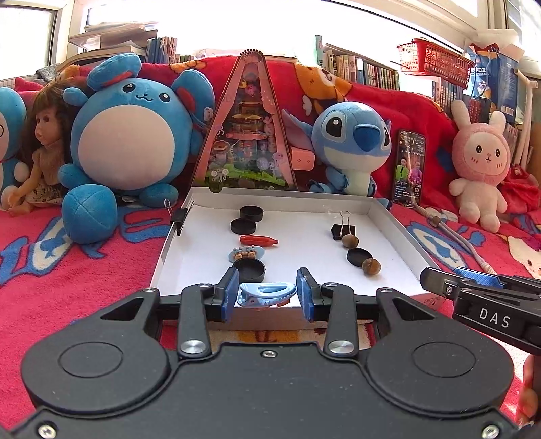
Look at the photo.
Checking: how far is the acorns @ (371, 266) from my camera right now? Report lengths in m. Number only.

0.271

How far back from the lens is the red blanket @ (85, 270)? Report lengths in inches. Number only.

8.6

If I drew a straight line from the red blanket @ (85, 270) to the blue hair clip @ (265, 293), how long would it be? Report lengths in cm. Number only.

21.8

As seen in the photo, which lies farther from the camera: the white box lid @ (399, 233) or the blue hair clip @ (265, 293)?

white box lid

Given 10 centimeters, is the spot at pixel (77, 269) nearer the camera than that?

No

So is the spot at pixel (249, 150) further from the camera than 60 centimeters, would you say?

No

